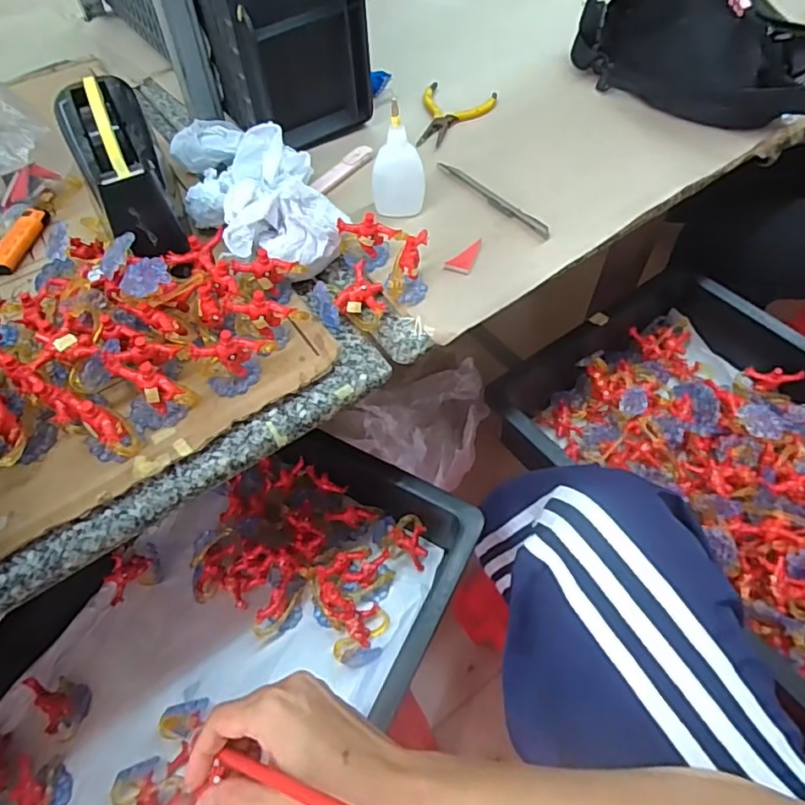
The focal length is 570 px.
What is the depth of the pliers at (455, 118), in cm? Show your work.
Edges: (422, 101), (497, 101)
True size across the view ~ 8.0 cm
Size in the image = 497 - 422 = 75 px
Distance = focal length * true size / size in the image = 570 * 8.0 / 75 = 60.8 cm
